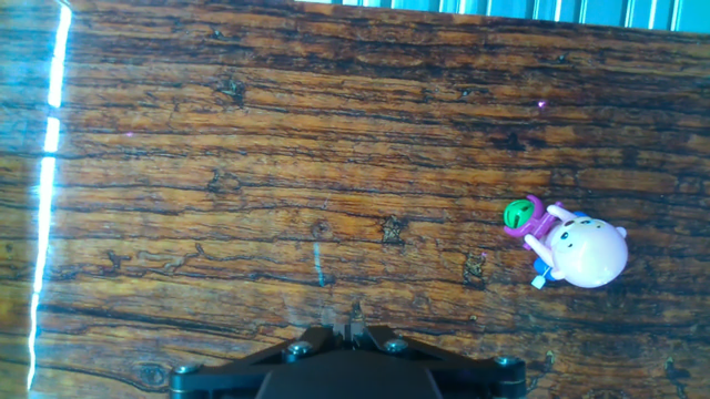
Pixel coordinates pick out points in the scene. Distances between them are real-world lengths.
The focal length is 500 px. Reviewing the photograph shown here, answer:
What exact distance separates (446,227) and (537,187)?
0.084m

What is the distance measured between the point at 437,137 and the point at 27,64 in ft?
1.123

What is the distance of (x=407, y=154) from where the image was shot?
0.422 meters

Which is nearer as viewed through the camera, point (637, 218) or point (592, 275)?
point (592, 275)

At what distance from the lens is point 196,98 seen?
0.415m

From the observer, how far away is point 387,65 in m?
0.418

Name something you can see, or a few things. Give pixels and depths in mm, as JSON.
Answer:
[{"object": "toy", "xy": [571, 244], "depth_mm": 345}]

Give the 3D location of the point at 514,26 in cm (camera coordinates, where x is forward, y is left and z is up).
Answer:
(41.8, -12.9, 14.0)

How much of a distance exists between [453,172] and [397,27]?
5.09 inches

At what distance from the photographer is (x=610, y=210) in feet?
1.405

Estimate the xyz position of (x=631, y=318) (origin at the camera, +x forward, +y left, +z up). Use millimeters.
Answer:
(433, -235, -107)

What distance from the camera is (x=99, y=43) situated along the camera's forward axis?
0.410 metres

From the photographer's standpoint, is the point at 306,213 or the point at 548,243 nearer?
the point at 548,243

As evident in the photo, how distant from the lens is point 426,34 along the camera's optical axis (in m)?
0.417

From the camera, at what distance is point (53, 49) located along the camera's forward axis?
0.410 metres

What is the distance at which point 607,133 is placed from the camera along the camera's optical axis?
16.72 inches

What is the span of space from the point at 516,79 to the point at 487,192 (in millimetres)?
97
